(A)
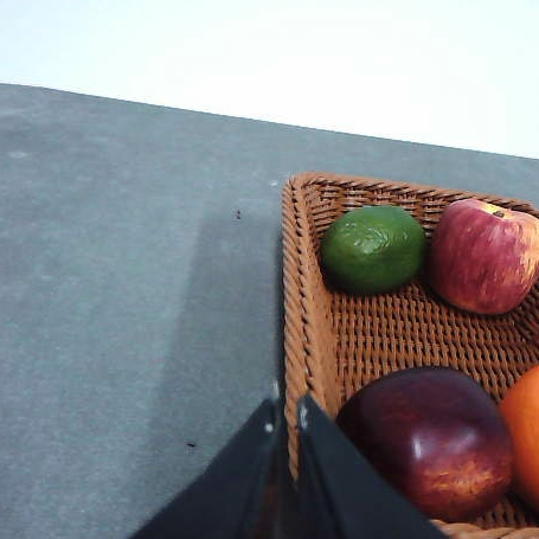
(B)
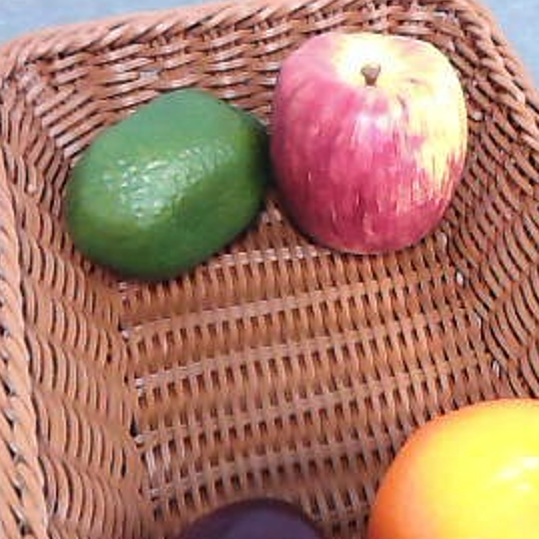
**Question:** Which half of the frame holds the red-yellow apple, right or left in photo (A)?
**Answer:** right

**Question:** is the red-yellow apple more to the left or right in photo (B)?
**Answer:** right

